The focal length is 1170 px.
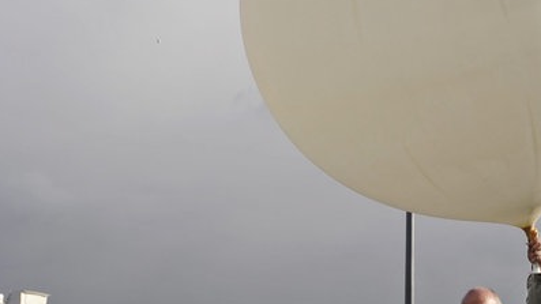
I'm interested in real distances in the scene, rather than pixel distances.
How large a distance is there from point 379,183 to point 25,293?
15715mm

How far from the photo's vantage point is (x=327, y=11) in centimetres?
424

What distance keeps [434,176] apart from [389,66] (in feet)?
1.55

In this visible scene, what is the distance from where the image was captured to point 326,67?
169 inches

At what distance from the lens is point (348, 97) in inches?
168

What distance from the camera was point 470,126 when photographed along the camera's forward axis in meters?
4.15

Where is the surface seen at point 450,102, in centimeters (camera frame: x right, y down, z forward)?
(64, -17, 412)

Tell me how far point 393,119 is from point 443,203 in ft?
1.67

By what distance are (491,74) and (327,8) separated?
641 mm

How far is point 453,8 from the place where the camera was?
13.3ft

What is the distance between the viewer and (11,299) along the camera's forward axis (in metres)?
19.5

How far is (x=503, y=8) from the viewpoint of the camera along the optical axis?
4.03 m

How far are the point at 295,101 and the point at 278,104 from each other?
0.49 ft

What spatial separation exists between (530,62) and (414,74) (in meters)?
0.41

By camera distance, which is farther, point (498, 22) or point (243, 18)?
point (243, 18)

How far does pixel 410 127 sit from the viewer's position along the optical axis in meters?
4.20

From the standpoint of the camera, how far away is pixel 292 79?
4.45m

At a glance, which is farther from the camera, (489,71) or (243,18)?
(243,18)

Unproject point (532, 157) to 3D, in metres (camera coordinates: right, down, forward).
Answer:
(0.96, 0.02, 4.27)

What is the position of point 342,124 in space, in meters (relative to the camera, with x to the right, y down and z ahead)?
(0.27, -0.10, 4.35)
